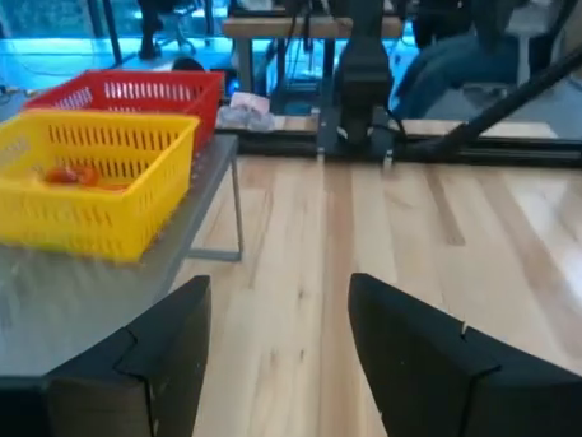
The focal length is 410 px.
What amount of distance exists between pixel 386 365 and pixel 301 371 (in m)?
0.298

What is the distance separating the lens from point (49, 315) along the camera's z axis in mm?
209

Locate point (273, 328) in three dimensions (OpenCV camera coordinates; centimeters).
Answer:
(-1.8, 10.7, 40.4)

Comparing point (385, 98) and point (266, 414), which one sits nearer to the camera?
point (266, 414)

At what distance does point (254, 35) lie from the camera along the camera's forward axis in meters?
1.888

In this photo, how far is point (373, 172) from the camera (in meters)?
0.670

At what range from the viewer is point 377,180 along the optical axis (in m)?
0.650

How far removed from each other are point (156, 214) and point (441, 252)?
0.364m

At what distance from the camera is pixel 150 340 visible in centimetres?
6.6

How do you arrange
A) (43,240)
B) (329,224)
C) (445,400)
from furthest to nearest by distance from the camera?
(329,224) > (43,240) > (445,400)

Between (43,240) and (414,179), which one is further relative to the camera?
(414,179)

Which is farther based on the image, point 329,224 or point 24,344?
point 329,224

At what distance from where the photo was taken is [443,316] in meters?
0.082

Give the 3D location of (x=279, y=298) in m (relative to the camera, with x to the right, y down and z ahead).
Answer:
(-0.013, 0.085, 0.438)

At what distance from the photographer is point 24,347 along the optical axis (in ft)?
0.626

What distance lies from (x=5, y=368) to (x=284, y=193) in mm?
466

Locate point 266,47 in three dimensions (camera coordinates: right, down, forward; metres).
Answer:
(-0.164, -1.122, 2.708)

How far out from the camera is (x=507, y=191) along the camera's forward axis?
623 mm

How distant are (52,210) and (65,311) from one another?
0.190ft

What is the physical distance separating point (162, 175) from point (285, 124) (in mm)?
603

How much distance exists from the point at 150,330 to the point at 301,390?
30.8 centimetres

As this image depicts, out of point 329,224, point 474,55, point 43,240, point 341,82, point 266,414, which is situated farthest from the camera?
point 474,55

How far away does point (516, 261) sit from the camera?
496mm
